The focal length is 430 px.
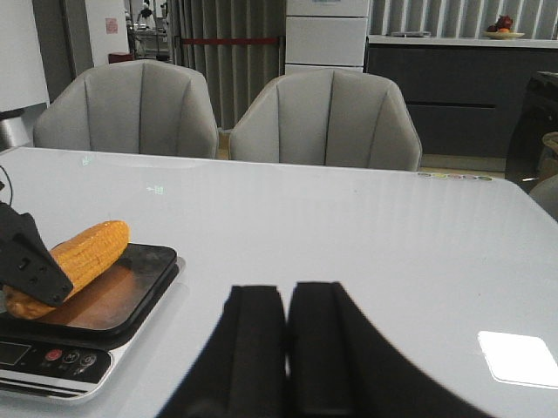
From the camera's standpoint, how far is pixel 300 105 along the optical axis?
3.853ft

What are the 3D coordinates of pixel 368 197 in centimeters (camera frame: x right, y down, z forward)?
(16.0, -0.3, 74.6)

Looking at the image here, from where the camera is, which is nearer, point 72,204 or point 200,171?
point 72,204

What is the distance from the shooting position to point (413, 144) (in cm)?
103.4

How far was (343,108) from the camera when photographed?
1167 mm

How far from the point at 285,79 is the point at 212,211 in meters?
0.639

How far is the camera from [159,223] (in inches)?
24.78

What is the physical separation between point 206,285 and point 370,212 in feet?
1.040

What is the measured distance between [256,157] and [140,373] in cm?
84.2

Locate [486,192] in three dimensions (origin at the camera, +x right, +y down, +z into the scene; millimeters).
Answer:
(379, -11, 778)

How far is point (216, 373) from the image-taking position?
0.252 feet

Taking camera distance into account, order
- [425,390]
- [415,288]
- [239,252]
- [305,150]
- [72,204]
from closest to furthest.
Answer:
[425,390], [415,288], [239,252], [72,204], [305,150]

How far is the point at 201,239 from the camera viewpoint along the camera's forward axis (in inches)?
22.96

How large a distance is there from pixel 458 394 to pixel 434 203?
0.423m

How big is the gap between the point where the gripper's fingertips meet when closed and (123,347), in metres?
0.281

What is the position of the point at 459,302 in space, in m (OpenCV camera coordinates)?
(0.197, 0.112, 0.467)

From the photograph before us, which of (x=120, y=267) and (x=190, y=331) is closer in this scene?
(x=190, y=331)

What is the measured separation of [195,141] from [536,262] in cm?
84.2

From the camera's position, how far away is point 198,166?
2.897ft

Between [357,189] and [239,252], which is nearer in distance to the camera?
[239,252]

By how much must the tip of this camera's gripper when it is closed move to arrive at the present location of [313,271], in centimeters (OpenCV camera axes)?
(4.2, 5.6, 40.1)

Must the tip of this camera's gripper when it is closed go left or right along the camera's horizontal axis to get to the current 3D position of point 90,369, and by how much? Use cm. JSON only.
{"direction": "left", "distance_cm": 14.4}

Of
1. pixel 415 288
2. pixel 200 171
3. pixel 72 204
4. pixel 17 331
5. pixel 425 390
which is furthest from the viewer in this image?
pixel 200 171

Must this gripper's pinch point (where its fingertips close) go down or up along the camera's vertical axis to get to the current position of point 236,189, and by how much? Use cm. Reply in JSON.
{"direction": "up", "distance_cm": 4.9}

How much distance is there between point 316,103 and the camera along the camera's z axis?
1.181 metres

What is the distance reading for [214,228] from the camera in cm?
61.9

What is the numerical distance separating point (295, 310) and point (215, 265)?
0.436 metres
